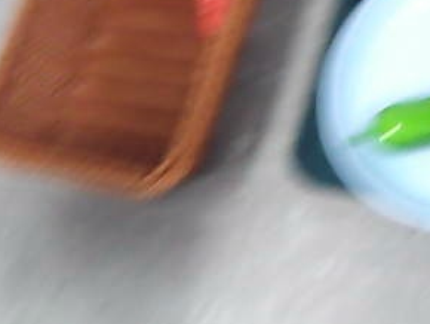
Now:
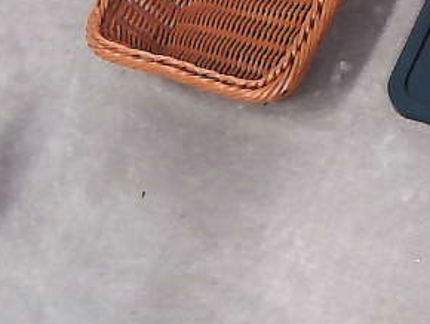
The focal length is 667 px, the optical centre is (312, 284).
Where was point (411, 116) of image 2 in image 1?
[317, 187]
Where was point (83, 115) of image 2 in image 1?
out of view
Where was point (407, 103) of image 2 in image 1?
[312, 173]
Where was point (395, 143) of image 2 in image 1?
[305, 217]
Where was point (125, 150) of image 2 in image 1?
[32, 250]
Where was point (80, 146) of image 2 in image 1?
out of view
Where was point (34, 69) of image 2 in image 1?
out of view
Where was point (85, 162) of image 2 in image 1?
out of view
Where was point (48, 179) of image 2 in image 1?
out of view
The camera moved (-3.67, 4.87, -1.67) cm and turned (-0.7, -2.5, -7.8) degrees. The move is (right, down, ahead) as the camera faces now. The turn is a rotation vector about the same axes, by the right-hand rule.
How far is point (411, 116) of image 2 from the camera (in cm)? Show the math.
Same point in image 1: (317, 187)
Lens distortion: small
Without the rotation = (317, 187) rotated by (0.7, 2.5, 7.8) degrees = (360, 182)
Disparity in y = 182 - 116 = 66 px
Pixels from centre = 182 - 284 = -102 px
Depth = (focal length × move down - pixels from centre × move ahead) / disparity = (667 × 4.87 - (-102) × (-1.67)) / 66 = (3248.29 - 170.34) / 66 = 3077.95 / 66 = 46.6 cm
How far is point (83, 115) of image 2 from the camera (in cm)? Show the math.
Same point in image 1: out of view, so can't triangulate
Estimated depth ≈ 57.5 cm
